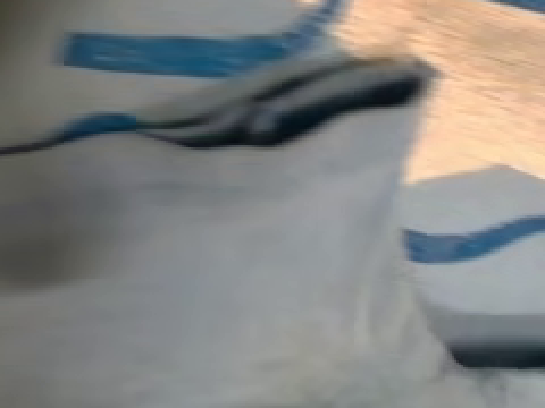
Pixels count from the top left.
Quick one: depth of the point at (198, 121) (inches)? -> 4.3 in
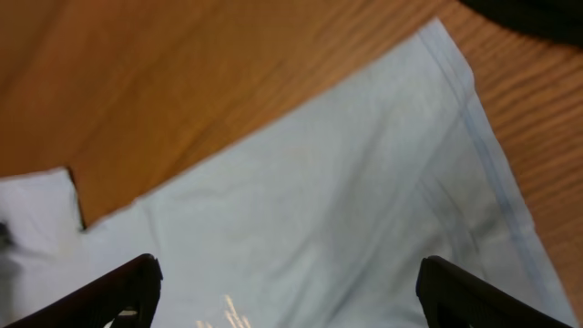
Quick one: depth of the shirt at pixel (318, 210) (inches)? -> 9.9 in
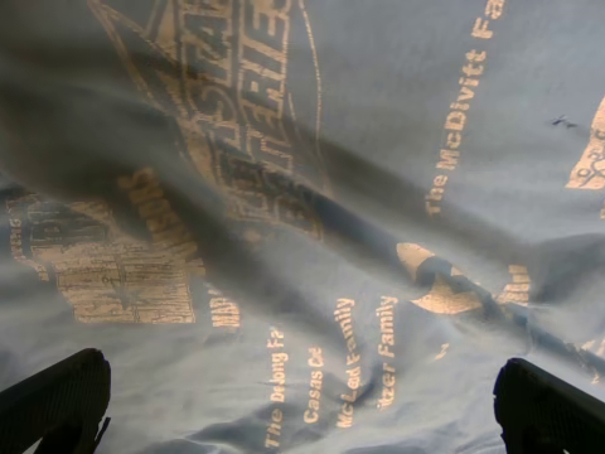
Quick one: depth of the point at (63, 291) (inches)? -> 6.5 in
